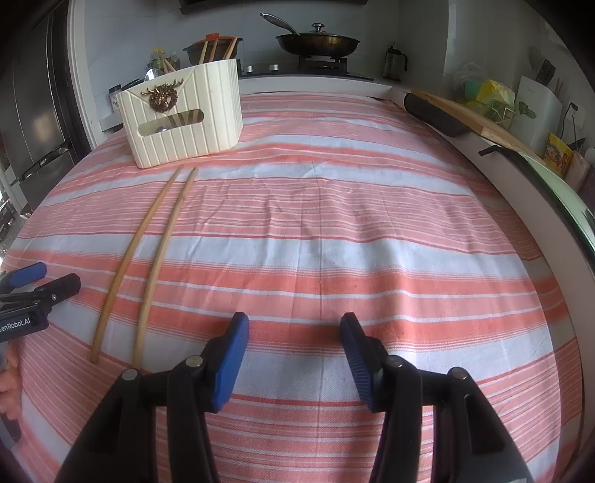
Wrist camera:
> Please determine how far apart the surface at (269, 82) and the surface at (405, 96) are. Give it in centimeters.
The distance is about 37.4 cm.
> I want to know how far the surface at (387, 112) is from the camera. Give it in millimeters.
I'd estimate 415 mm.
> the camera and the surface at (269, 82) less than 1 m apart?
yes
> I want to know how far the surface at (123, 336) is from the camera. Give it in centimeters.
It's about 11.1 cm away.
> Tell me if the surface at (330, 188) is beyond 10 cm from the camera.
yes
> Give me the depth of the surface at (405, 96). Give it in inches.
It's roughly 16.3 in from the lens.
